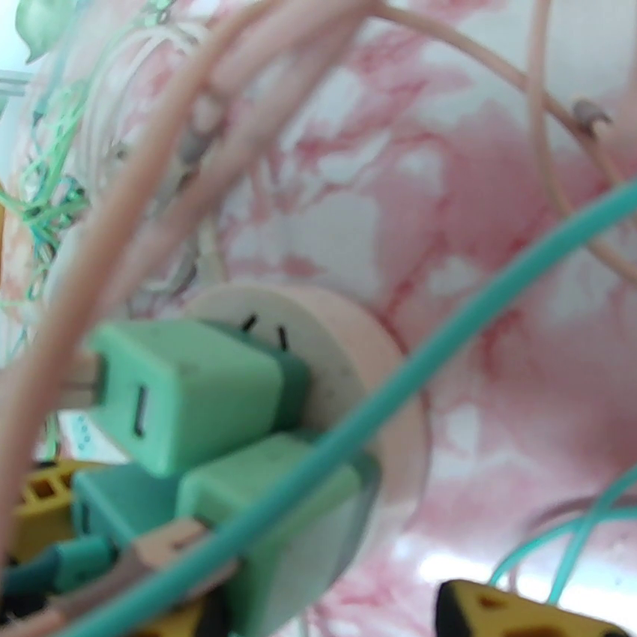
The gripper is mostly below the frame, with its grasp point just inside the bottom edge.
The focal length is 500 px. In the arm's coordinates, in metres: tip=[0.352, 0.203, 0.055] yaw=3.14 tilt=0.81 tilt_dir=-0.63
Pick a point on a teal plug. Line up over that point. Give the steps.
Teal plug: pixel (189, 390)
Spot straight below the gripper: (476, 526)
Gap right in the picture ≈ -0.028 m
Gap up in the picture ≈ 0.044 m
Picture right, in the arm's axes = (cos(yaw), sin(yaw)) = (cos(3.14), sin(3.14)) = (-1.000, 0.002)
Picture up, in the arm's axes = (-sin(yaw), cos(yaw)) = (-0.002, -1.000)
Move = gap right × picture right + gap up × picture up = -0.028 × (-1.000, 0.002) + 0.044 × (-0.002, -1.000) = (0.028, -0.044) m
Target = tip + move = (0.352, 0.203) + (0.028, -0.044) = (0.380, 0.159) m
Distance to move = √(0.028² + (-0.044)²) = 0.052 m
Lined up before moving (within 0.02 m)? 0.052 ≥ 0.02, so no
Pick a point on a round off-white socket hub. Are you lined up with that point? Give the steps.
Round off-white socket hub: pixel (346, 348)
Spot straight below the gripper: (476, 526)
Gap right in the picture ≈ -0.024 m
Gap up in the picture ≈ 0.052 m
Picture right, in the arm's axes = (cos(yaw), sin(yaw)) = (cos(3.14), sin(3.14)) = (-1.000, 0.002)
Picture up, in the arm's axes = (-sin(yaw), cos(yaw)) = (-0.002, -1.000)
Move = gap right × picture right + gap up × picture up = -0.024 × (-1.000, 0.002) + 0.052 × (-0.002, -1.000) = (0.024, -0.052) m
Target = tip + move = (0.352, 0.203) + (0.024, -0.052) = (0.376, 0.151) m
Distance to move = √(0.024² + (-0.052)²) = 0.057 m
Lined up (within 0.02 m)? 0.057 ≥ 0.02, so no
